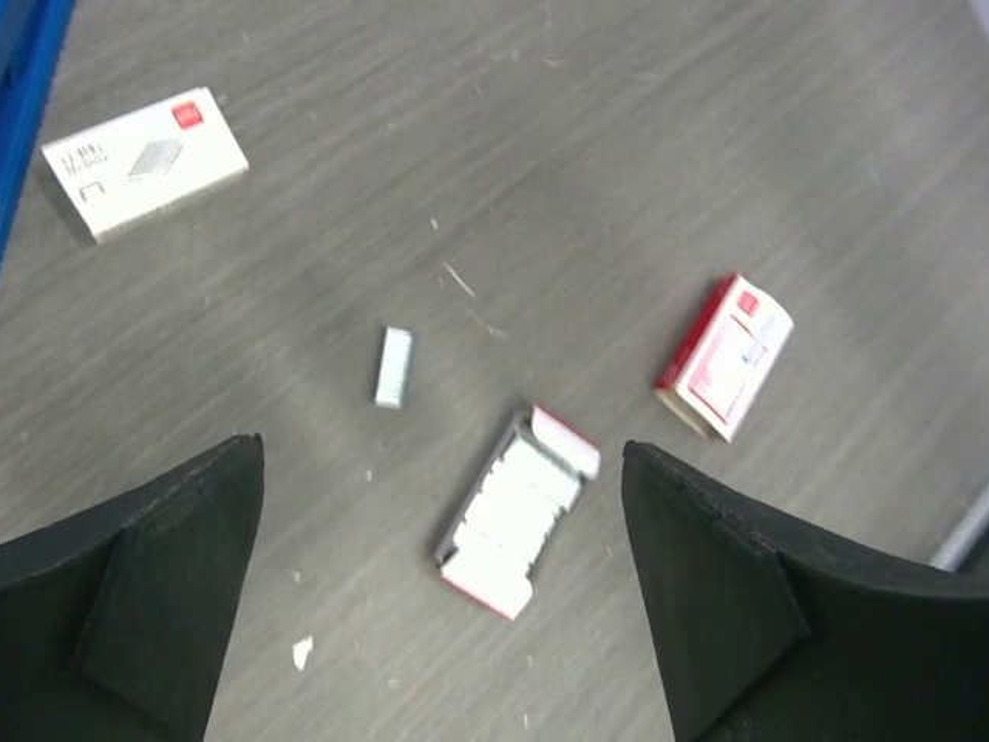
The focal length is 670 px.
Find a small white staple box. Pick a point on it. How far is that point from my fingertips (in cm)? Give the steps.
Where the fingertips would meet: pixel (441, 455), depth ~ 14.9 cm
Small white staple box: pixel (150, 158), depth ~ 21.8 cm
Ahead = object depth - fingertip depth = 21.8 - 14.9 = 6.9 cm
Right of the fingertips ~ -9.7 cm
Down from the fingertips ~ -8.9 cm
Total distance = sqrt(ahead**2 + right**2 + down**2) = sqrt(6.9**2 + (-9.7)**2 + (-8.9)**2) = 14.9 cm
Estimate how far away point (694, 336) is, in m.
0.301
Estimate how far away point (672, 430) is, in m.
0.304
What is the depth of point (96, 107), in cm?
22.9
